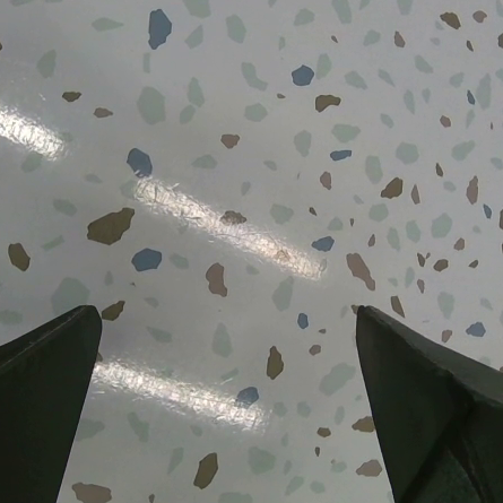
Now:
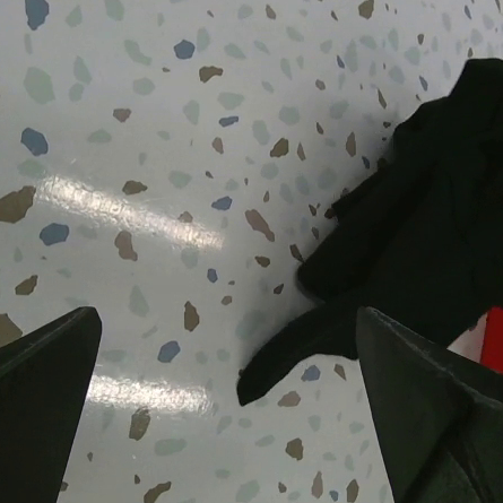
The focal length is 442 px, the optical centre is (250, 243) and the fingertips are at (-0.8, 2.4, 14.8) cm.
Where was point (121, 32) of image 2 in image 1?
[240, 54]
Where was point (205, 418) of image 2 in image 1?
[275, 476]
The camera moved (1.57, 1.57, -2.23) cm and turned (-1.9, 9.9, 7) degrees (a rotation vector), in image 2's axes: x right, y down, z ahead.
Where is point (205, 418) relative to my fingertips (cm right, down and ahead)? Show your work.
In image 1: (275, 476)
Lens distortion: small
Corrected for the turn = (275, 476) rotated by (1.9, -9.9, -7) degrees = (226, 457)
Parallax in y = 457 − 418 = 39 px
Pixels from centre = 457 − 243 = 214 px
Depth = (focal length × move down − pixels from centre × move ahead) / parallax = (442 × 1.57 − 214 × (-2.23)) / 39 = (693.94 − (-477.22)) / 39 = 1171.16 / 39 = 30.0 cm
Right of the camera = (x − centre x) × depth / focal length = (205 − 250) × 30.0 / 442 = -3.1 cm
Down from the camera = (y − centre y) × depth / focal length = (418 − 243) × 30.0 / 442 = 11.9 cm
From the fingertips = (right, down, depth) − fingertips = (-3.1, 11.9, 30.0) − (-0.8, 2.4, 14.8) = (-2.3, 9.5, 15.2) cm
Between the fingers? no
